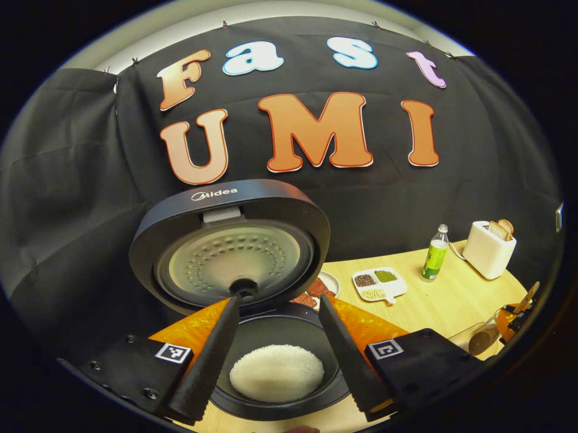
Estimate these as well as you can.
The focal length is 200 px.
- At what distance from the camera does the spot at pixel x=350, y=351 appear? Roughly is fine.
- 68mm
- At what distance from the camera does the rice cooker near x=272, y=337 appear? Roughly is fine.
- 301mm
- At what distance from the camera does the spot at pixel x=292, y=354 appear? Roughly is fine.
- 286mm
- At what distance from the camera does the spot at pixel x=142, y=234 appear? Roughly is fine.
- 129mm
